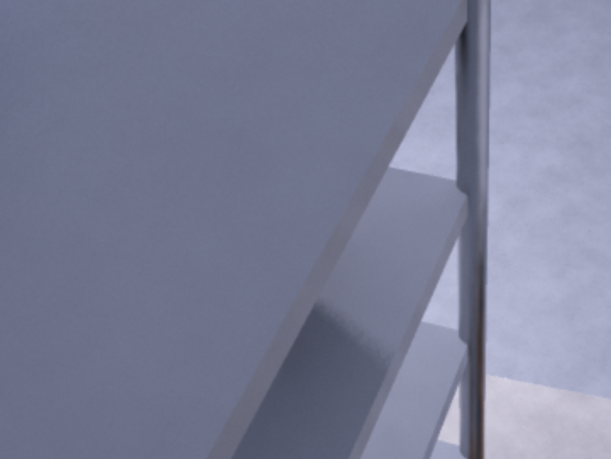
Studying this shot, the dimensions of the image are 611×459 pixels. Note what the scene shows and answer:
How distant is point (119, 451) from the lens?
0.344 meters

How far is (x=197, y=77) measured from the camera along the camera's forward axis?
48.1 centimetres

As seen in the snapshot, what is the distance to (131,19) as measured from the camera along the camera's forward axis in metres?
0.519

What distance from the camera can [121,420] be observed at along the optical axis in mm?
352

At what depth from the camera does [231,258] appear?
39.9cm

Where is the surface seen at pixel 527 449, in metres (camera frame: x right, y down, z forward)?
(0.196, 0.195, 0.950)

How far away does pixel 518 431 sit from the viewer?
0.965m

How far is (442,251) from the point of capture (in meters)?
0.572

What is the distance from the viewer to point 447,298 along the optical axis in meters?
1.937

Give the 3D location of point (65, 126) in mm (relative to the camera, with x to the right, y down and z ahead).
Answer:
(-100, -43, 465)

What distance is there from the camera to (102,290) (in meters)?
0.394
